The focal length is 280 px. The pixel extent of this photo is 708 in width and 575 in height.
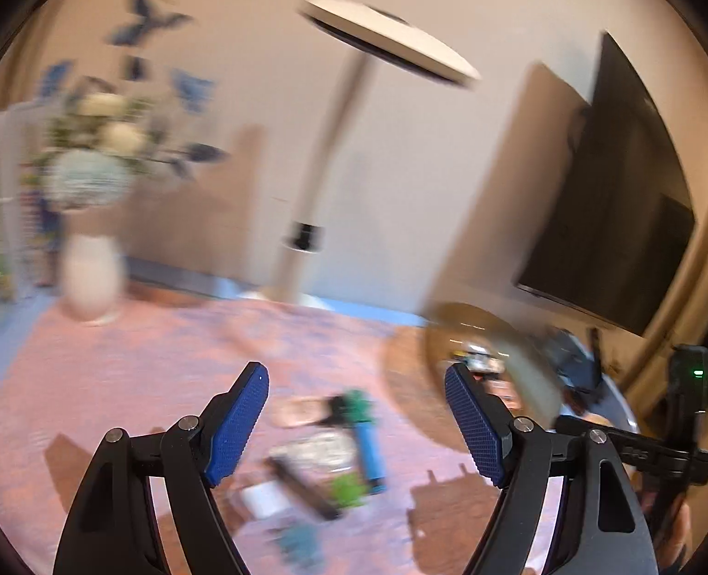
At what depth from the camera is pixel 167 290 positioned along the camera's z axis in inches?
13.77

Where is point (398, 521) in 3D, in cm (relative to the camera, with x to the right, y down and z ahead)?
(4.2, 22.1, 19.8)

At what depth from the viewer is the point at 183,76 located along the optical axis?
0.865ft

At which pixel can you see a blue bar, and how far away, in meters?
(370, 449), 0.248 meters

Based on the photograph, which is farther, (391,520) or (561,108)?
(561,108)

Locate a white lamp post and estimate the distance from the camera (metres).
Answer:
(307, 223), 0.349 metres

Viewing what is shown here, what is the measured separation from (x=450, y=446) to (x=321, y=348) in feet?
0.680

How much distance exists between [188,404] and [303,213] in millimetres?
260

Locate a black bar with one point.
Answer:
[302,488]

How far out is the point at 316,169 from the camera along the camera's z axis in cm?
31.4

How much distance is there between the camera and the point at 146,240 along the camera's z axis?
0.390m

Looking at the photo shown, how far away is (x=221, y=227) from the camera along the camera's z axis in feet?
1.328

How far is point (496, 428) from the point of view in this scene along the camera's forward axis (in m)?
0.069

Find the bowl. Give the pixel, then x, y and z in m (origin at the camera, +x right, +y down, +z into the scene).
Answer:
(533,375), at (0.317, 0.155, 0.412)

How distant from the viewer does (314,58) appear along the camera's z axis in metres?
0.292

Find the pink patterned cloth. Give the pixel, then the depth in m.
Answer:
[150,361], 0.252 m

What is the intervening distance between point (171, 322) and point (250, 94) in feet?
1.070

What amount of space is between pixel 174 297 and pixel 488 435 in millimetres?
400

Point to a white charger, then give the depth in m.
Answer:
(265, 500), 0.168 m

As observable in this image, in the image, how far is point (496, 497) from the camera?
23.3cm

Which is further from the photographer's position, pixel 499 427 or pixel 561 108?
pixel 561 108

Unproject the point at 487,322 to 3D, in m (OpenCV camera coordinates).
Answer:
(0.243, 0.063, 0.474)

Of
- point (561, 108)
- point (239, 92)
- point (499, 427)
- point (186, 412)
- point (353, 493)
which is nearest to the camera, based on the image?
point (499, 427)
